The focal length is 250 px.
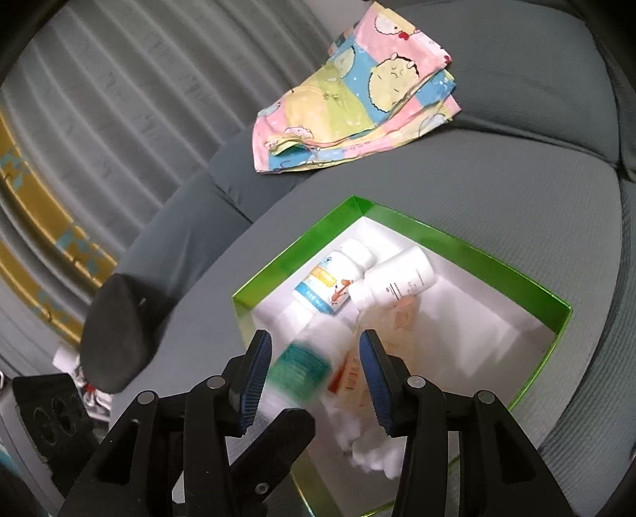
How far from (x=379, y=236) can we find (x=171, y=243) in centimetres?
55.0

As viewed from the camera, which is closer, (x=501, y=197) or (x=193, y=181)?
(x=501, y=197)

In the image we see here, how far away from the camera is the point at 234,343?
0.349 metres

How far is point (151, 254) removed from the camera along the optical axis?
1.868 ft

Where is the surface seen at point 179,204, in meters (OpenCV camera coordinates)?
(-0.362, -0.183, 0.566)

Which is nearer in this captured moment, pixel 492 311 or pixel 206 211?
pixel 492 311

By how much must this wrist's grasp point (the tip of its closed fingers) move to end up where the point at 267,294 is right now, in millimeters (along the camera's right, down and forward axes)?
(-60, -10, 169)

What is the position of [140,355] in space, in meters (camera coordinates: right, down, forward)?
(-0.425, 0.200, 0.462)

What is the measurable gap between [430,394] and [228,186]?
0.637 metres

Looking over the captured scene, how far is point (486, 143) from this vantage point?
0.345 metres

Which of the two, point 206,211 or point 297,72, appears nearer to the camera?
point 206,211

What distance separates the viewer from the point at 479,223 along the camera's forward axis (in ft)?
0.816

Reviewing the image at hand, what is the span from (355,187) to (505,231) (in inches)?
11.97

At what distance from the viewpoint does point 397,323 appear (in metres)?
0.196

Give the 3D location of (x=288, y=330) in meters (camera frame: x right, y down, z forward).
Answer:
(-0.033, 0.069, 0.291)

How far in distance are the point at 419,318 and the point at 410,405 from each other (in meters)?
0.162

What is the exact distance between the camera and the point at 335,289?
250 millimetres

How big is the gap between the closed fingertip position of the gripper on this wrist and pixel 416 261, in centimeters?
13.1

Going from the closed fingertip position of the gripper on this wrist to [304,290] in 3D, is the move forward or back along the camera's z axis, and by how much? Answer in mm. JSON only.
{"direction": "forward", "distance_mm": 124}

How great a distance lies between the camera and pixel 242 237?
24.85 inches

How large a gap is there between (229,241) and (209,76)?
2.589ft

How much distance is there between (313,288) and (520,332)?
0.671 feet

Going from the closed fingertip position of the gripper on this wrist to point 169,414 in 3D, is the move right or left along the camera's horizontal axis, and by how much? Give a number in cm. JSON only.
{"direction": "left", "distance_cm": 5.1}

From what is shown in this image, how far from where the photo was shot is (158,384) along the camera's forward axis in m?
0.394

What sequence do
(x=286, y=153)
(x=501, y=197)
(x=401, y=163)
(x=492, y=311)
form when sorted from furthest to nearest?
(x=286, y=153) > (x=401, y=163) > (x=501, y=197) > (x=492, y=311)

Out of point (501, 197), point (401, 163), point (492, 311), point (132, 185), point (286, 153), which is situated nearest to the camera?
point (492, 311)

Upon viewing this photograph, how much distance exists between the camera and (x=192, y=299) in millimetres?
562
